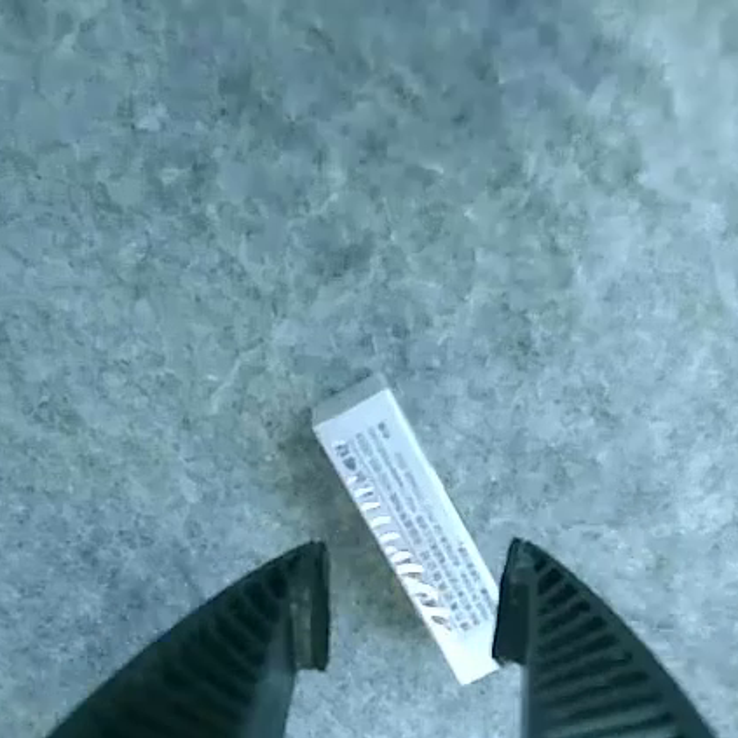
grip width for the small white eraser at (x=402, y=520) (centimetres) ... 1.5
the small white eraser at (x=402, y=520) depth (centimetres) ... 14.2
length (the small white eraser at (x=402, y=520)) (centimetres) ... 6.1
